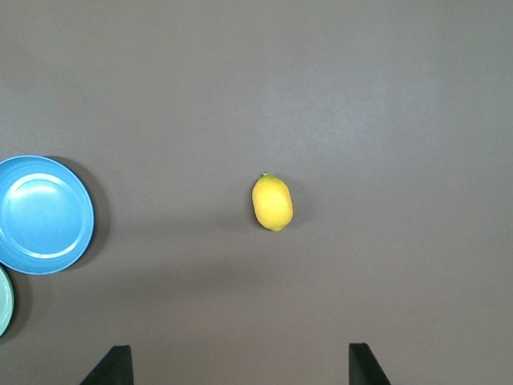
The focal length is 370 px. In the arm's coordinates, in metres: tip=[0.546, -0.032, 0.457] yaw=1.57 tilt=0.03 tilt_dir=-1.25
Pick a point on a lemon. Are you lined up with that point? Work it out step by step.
Lemon: at (273, 206)
Where the gripper would land: (264, 220)
Error right in the picture ≈ 0.014 m
Error up in the picture ≈ 0.023 m
Picture right, in the arm's axes = (cos(yaw), sin(yaw)) = (cos(1.57), sin(1.57)) = (0.001, 1.000)
Picture up, in the arm's axes = (-sin(yaw), cos(yaw)) = (-1.000, 0.001)
Move = error right · picture right + error up · picture up = 0.014 · (0.001, 1.000) + 0.023 · (-1.000, 0.001) = (-0.023, 0.014) m
Goal = tip + move = (0.546, -0.032) + (-0.023, 0.014) = (0.523, -0.018) m
Length of the move = √((-0.023)² + 0.014²) = 0.027 m
Lined up (within 0.02 m)? 0.027 ≥ 0.02, so no
